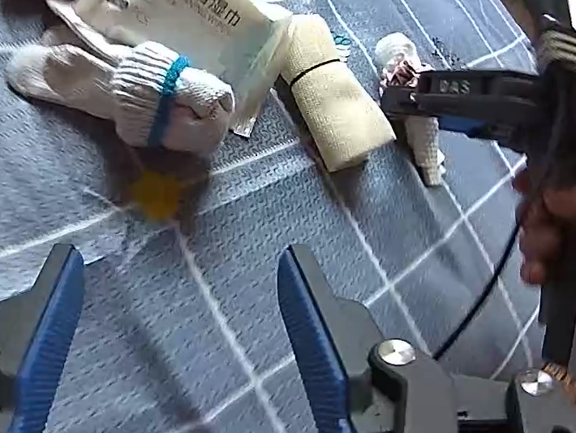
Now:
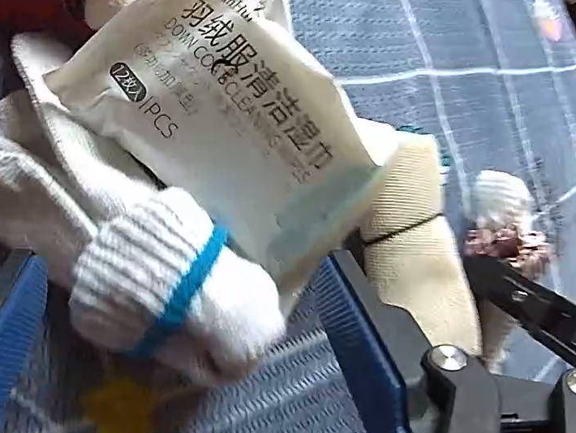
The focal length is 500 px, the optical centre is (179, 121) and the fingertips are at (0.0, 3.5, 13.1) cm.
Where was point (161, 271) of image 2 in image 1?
[155, 70]
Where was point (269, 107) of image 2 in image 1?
out of view
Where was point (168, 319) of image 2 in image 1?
[166, 92]
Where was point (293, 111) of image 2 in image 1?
out of view
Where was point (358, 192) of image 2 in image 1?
[268, 41]
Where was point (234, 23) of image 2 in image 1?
out of view
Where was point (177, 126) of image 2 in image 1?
[148, 16]
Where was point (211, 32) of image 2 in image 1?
out of view
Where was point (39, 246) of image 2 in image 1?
[89, 95]
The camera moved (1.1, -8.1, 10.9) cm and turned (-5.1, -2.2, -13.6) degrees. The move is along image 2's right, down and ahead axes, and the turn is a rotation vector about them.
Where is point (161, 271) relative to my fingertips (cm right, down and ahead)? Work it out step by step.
In image 1: (155, 70)
Lens distortion: small
With the camera's turn undone = (155, 70) rotated by (5.1, 2.2, 13.6) degrees = (192, 23)
Parallax in y = 23 - 271 = -248 px
Pixels from centre = 23 - 121 = -98 px
Depth = (focal length * move down - pixels from centre * move ahead) / parallax = (500 * (-8.1) - (-98) * 10.9) / (-248) = (-4050 - (-1068.2)) / (-248) = -2981.8 / (-248) = 12.0 cm
Right of the camera = (x - centre x) * depth / focal length = (161 - 179) * 12.0 / 500 = -0.4 cm
Down from the camera = (y - centre y) * depth / focal length = (271 - 121) * 12.0 / 500 = 3.6 cm
Offset = (right, down, depth) - fingertips = (-0.4, 3.6, 12.0) - (0.0, 3.5, 13.1) = (-0.4, 0.1, -1.1) cm
Between the fingers? yes
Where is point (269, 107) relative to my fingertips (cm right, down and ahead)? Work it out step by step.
In image 1: out of view, so can't triangulate
Estimated depth: about 14.6 cm
Right of the camera = (x - centre x) * depth / focal length = (269 - 179) * 14.6 / 500 = 2.6 cm
Down from the camera = (y - centre y) * depth / focal length = (107 - 121) * 14.6 / 500 = -0.4 cm
Offset = (right, down, depth) - fingertips = (2.6, -0.4, 14.6) - (0.0, 3.5, 13.1) = (2.6, -3.9, 1.5) cm
Between the fingers? no
